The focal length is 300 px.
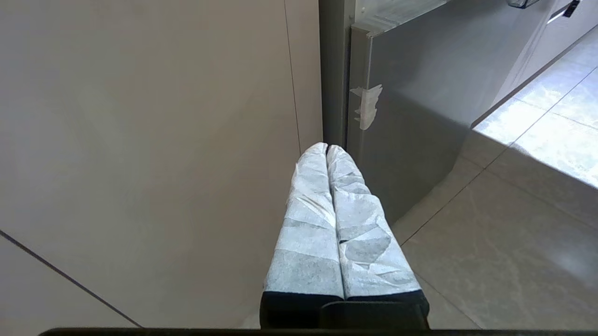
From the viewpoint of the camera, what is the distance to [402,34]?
1.874ft

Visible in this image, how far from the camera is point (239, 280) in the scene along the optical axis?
0.867 metres

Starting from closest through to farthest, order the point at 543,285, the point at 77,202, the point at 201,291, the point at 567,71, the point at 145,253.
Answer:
the point at 77,202 < the point at 145,253 < the point at 201,291 < the point at 543,285 < the point at 567,71

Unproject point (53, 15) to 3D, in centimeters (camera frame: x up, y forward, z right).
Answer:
(15.8, 30.4, -24.9)

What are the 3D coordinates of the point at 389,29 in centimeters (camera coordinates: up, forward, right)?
(25.2, 53.5, 15.8)

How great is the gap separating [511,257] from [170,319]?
1.165 meters

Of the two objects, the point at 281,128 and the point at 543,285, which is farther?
the point at 543,285

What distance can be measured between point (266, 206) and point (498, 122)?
1.395 metres

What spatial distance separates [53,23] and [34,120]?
115mm

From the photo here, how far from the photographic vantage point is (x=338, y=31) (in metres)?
0.560

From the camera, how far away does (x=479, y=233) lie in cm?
118.0

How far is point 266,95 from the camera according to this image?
1.828 ft

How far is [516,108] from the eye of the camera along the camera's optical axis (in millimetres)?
1602

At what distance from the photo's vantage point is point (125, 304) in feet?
2.034

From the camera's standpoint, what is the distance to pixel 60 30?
315 mm

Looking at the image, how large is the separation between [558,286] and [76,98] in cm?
143.6

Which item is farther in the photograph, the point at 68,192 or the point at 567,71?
the point at 567,71

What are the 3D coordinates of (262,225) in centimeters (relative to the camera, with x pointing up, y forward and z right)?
(-13.9, 78.2, -9.8)

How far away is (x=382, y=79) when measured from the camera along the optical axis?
61.1 cm

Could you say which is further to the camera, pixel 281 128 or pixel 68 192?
pixel 281 128

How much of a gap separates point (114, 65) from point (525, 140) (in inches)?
67.46

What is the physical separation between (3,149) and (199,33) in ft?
0.888

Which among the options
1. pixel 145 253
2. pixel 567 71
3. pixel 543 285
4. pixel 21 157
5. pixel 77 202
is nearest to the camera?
pixel 21 157
